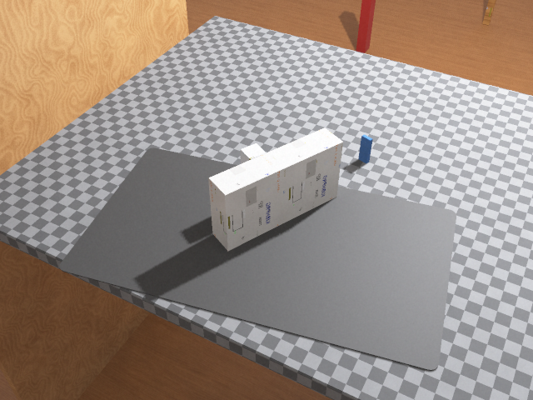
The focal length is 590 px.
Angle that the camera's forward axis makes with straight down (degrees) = 47
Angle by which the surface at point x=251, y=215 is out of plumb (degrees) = 0
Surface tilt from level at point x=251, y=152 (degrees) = 0
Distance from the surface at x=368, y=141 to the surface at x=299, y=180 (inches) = 7.4
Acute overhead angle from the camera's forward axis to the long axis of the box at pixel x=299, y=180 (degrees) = 55
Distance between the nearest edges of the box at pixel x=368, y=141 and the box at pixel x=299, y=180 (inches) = 3.8
